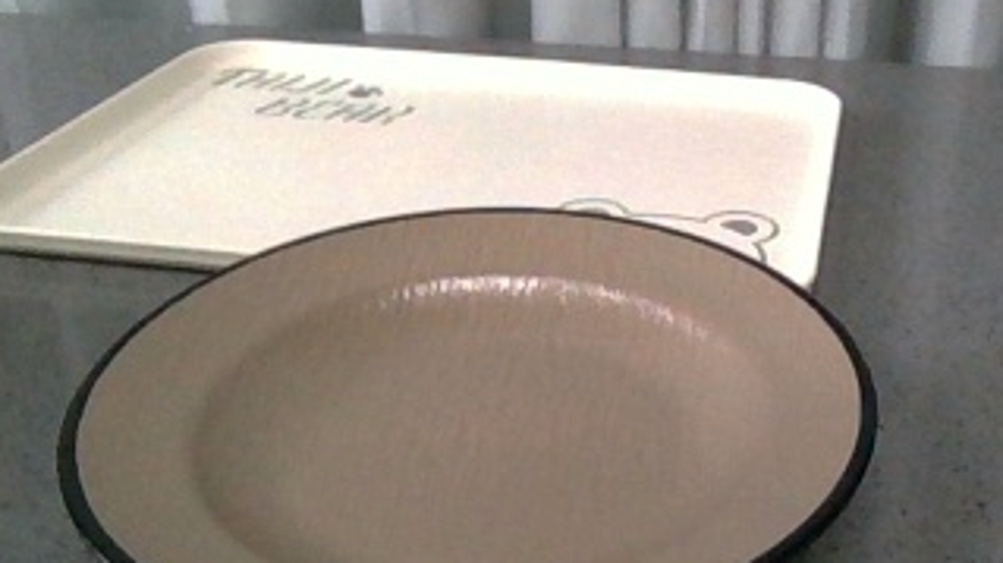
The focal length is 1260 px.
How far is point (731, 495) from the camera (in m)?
0.333
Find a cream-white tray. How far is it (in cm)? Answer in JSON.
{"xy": [246, 149], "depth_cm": 62.9}
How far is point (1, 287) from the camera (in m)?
0.497
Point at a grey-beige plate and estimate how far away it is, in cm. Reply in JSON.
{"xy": [457, 432], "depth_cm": 38.0}
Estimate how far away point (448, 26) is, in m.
0.791
